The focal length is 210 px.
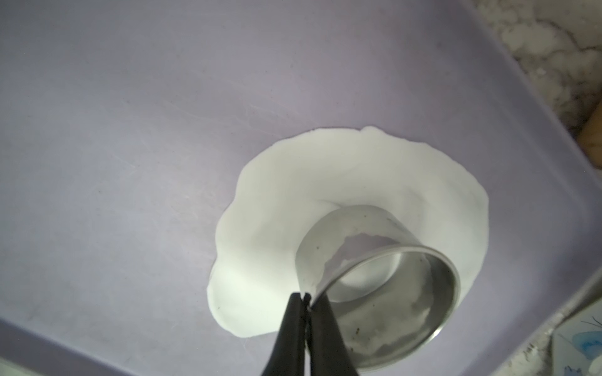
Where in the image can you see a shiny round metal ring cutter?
(325,247)

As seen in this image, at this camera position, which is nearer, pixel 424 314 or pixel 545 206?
pixel 424 314

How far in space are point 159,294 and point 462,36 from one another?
20.8 cm

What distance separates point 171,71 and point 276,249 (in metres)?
0.10

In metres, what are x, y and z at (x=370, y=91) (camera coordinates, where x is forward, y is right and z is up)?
(0.109, 0.035, 0.046)

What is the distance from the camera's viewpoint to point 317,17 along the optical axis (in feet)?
0.32

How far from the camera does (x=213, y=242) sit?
118 millimetres

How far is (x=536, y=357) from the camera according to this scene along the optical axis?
17.1cm

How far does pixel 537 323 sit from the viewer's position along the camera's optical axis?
0.16m

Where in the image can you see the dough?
(293, 202)

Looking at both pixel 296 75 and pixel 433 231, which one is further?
pixel 433 231

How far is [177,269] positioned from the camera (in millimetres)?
119

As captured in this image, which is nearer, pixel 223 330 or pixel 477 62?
pixel 477 62

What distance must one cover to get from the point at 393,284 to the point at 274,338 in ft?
0.27

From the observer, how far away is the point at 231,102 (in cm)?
10.3

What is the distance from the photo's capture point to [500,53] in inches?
4.47

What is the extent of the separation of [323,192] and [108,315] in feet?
0.46

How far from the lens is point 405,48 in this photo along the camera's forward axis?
0.11 m

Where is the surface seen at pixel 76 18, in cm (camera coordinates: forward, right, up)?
(8.9, -9.6, 6.6)
